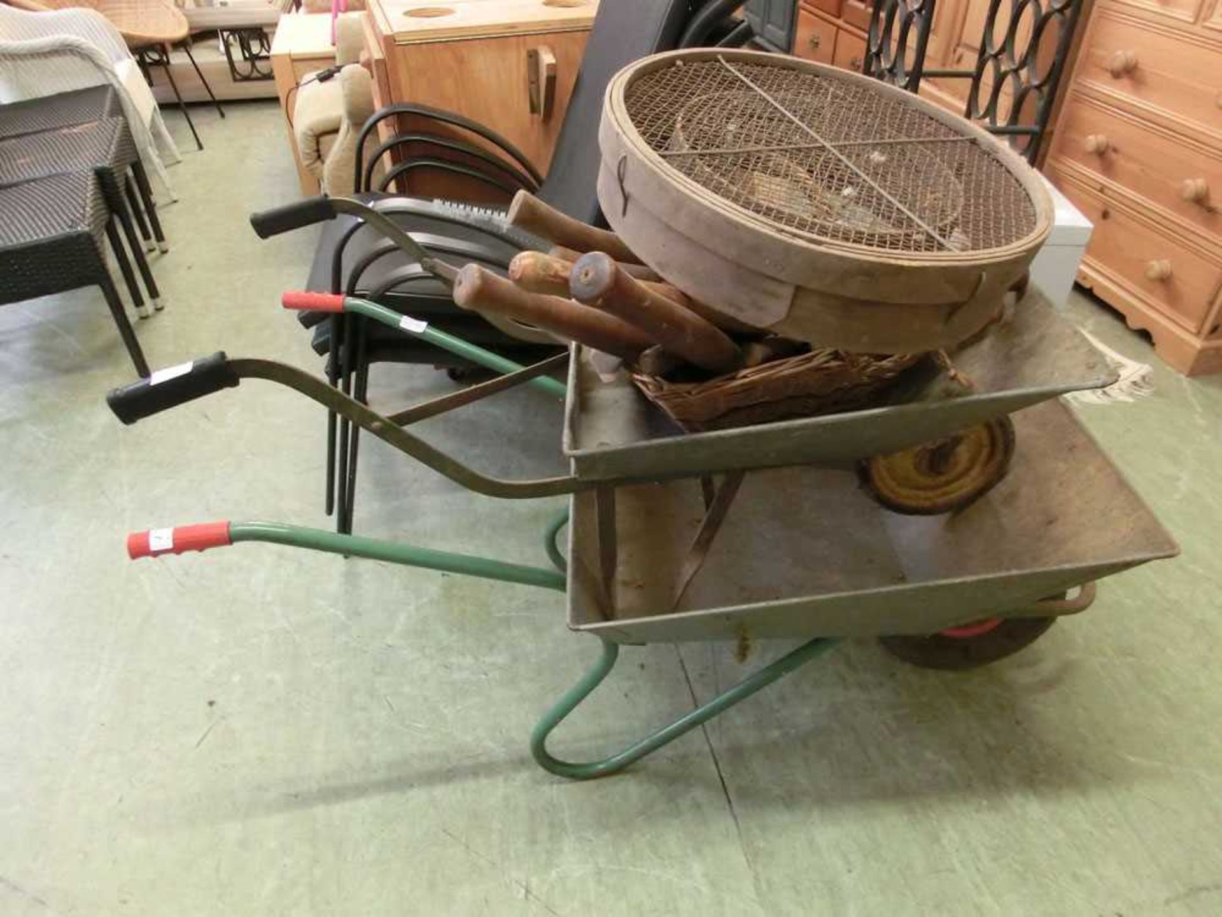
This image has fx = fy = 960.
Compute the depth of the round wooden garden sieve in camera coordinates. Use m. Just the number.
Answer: 0.981
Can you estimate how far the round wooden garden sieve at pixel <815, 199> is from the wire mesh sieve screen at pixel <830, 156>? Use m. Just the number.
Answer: 0.094
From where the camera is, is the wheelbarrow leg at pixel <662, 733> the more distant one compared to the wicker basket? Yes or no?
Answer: yes
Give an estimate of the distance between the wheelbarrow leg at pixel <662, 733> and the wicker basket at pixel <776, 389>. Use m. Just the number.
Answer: 0.513
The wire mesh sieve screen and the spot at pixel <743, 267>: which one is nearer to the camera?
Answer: spot at pixel <743, 267>
